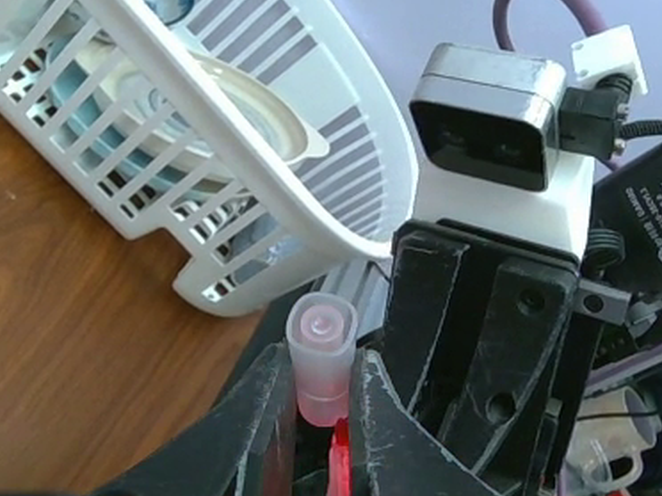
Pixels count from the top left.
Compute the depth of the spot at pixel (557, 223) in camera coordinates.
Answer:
Roughly 216 millimeters from the viewpoint.
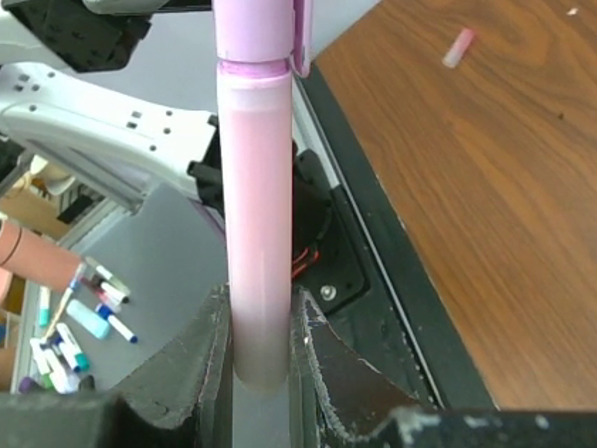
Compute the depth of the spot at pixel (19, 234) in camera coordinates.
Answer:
Roughly 757 millimeters from the viewpoint.
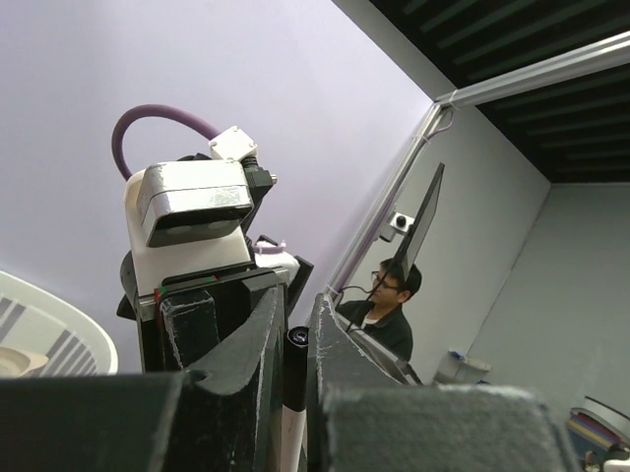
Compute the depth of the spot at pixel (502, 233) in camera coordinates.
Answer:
Roughly 2687 millimeters from the viewpoint.
